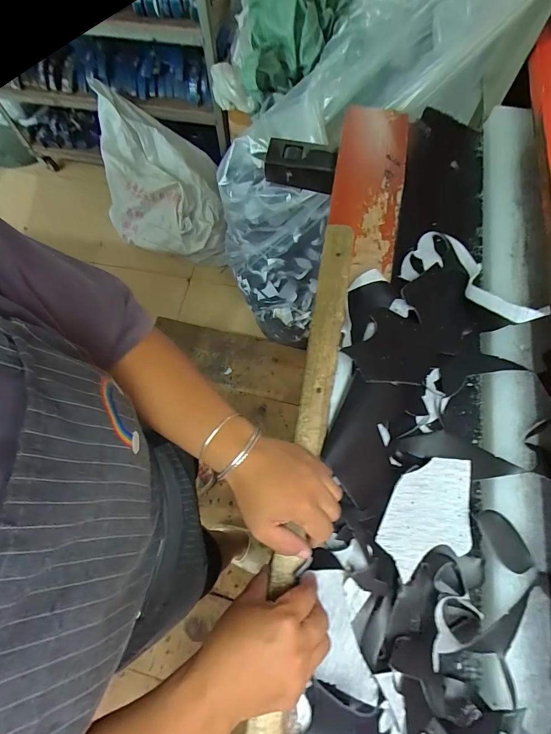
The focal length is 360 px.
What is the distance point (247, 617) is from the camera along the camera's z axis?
30.7 cm

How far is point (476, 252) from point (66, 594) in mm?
633

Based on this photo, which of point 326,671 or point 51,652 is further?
point 326,671

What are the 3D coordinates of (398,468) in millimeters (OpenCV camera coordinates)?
(143, 118, 420)

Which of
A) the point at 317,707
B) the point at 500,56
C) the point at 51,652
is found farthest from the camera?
the point at 500,56

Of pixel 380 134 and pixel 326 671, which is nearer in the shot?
pixel 326 671

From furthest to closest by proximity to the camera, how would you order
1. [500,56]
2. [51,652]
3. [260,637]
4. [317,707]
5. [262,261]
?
[262,261], [500,56], [317,707], [260,637], [51,652]

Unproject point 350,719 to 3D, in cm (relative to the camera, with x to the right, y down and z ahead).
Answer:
(7.1, 33.6, 34.5)

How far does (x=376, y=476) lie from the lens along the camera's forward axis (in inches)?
16.59

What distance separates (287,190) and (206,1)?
0.827 meters

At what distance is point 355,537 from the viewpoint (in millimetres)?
388

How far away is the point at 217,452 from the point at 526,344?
0.407m

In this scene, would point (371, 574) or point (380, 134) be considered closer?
point (371, 574)

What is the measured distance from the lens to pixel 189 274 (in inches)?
63.15

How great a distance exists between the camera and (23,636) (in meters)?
0.181

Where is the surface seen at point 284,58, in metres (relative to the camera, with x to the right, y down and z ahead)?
(0.027, -0.906, 1.062)

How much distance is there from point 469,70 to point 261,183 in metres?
0.422

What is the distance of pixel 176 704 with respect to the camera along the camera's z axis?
0.274 meters

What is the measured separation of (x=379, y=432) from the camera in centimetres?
43.4

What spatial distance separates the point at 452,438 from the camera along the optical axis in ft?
1.457

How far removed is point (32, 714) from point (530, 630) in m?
0.421

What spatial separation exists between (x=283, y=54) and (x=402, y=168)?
745 millimetres

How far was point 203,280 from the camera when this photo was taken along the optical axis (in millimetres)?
1567
